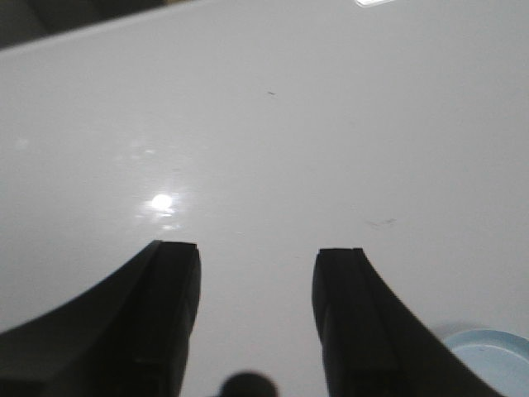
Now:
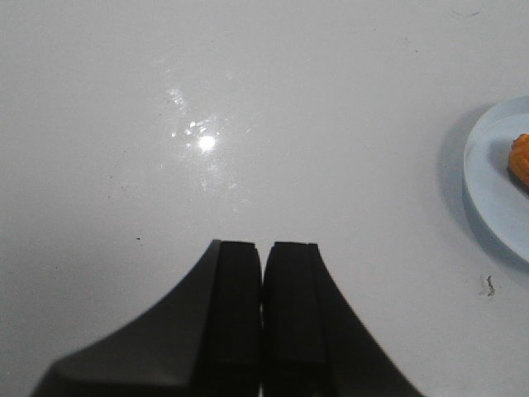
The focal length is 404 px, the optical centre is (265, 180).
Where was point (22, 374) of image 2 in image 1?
out of view
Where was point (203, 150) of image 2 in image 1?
out of view
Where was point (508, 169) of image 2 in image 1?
out of view
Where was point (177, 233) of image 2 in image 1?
out of view
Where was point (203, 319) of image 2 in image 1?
on the gripper
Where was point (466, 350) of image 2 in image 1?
out of view
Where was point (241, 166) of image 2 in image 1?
out of view
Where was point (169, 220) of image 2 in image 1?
out of view
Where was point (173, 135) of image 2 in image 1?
out of view
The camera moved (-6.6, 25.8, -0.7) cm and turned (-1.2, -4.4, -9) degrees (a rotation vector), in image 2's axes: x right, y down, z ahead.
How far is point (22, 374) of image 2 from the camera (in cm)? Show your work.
Match in image 1: out of view, so can't triangulate
Estimated depth ≈ 33.2 cm
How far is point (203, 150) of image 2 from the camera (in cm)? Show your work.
Match in image 1: out of view, so can't triangulate
Estimated depth ≈ 41.1 cm
